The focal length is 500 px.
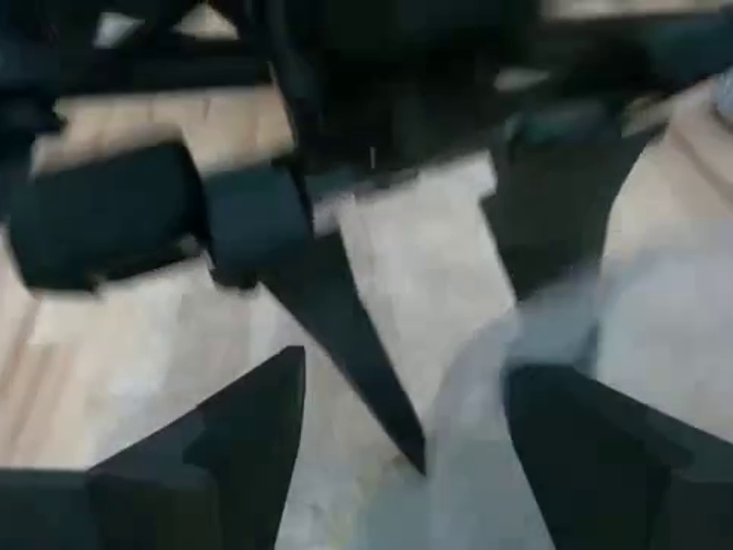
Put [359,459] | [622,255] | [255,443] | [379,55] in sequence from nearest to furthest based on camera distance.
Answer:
[255,443] → [379,55] → [359,459] → [622,255]

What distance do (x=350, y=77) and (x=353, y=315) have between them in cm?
6.1

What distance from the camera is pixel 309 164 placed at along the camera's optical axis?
132mm

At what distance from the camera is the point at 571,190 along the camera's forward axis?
14.4cm

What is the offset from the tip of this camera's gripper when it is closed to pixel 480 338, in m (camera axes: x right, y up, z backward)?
(0.059, -0.018, -0.184)

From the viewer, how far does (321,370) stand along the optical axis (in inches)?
10.92

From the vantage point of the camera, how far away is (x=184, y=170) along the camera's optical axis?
0.375ft

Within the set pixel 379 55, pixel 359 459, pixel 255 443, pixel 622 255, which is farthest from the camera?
pixel 622 255

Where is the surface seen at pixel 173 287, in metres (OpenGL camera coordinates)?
(-0.124, -0.008, -0.314)

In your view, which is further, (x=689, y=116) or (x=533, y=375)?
(x=689, y=116)

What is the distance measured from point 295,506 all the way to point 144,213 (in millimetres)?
173

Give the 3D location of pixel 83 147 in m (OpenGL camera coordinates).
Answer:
(-0.249, 0.112, -0.426)

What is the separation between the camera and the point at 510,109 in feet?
0.436

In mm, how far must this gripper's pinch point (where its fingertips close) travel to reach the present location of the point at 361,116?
62

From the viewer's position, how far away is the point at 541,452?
87mm

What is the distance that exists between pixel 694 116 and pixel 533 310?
40.3 centimetres

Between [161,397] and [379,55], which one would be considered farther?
[161,397]

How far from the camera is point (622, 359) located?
28.5 centimetres

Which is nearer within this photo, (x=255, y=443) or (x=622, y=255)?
(x=255, y=443)

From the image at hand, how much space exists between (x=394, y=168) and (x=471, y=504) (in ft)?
0.566

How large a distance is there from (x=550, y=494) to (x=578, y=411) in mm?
19

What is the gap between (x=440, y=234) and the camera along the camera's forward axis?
35.0 cm

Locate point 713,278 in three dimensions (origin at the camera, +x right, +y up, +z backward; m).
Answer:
(0.225, -0.002, -0.324)

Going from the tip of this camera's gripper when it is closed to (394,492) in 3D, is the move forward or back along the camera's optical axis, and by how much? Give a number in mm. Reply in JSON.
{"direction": "forward", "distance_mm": 126}

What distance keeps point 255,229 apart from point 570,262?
3.74 inches

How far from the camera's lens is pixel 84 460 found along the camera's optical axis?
0.241 m

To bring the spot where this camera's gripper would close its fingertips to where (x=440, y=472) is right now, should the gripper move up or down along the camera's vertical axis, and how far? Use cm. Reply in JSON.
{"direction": "down", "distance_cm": 7.8}
